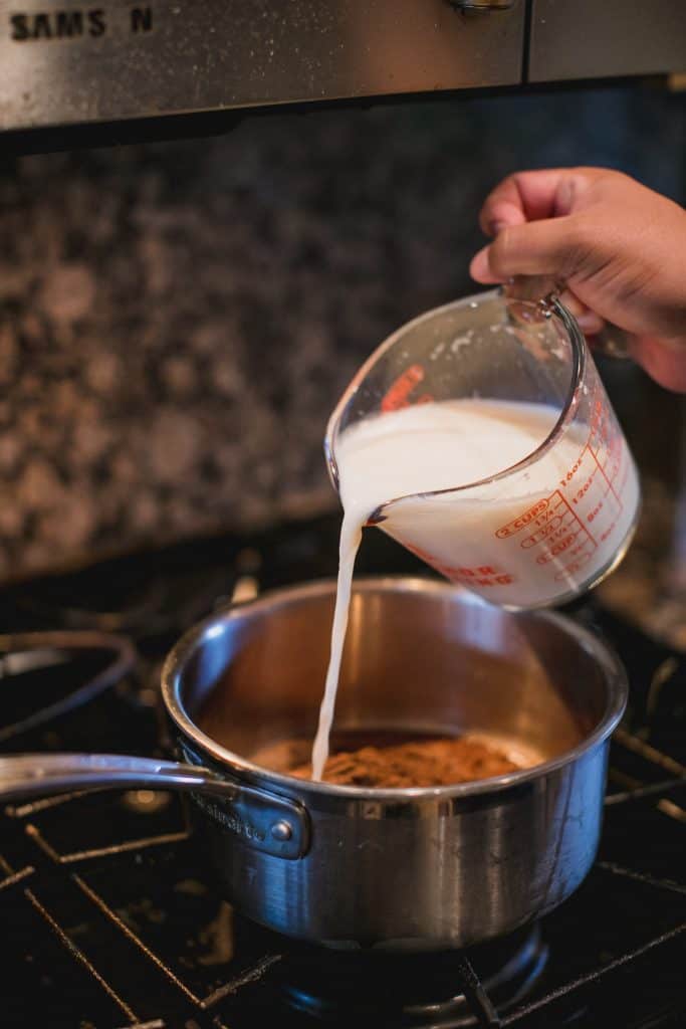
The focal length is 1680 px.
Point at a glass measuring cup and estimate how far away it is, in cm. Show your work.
Pixel: (525, 497)
Edges: (439, 309), (575, 593)
Span in the image = sqrt((575 - 439)**2 + (593 - 309)**2) = 315 px
Real span ~ 11.5 cm
Depth = focal length * real span / span in the image = 1680 * 11.5 / 315 = 61.3 cm
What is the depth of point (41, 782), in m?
0.533
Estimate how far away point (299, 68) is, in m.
0.561
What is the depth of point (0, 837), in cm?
69.2
